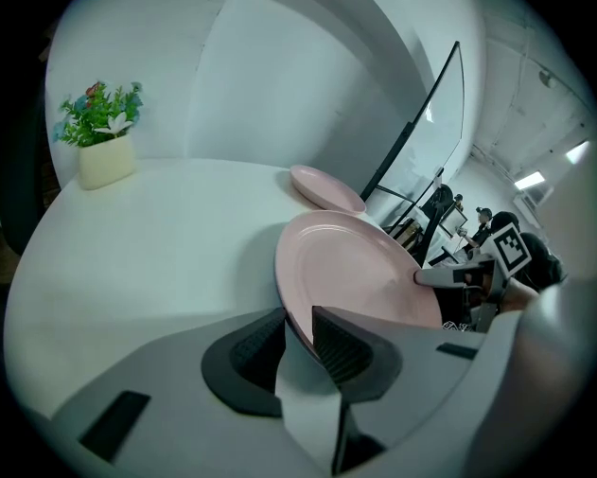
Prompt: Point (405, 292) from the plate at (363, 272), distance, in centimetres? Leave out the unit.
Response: 8.7

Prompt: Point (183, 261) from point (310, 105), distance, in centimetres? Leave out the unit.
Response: 71.4

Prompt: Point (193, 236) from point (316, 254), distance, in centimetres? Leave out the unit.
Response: 16.1

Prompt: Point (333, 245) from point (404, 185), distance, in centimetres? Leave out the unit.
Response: 98.7

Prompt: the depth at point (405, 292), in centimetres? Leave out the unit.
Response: 19.2

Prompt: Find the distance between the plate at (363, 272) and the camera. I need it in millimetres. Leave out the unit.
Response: 196

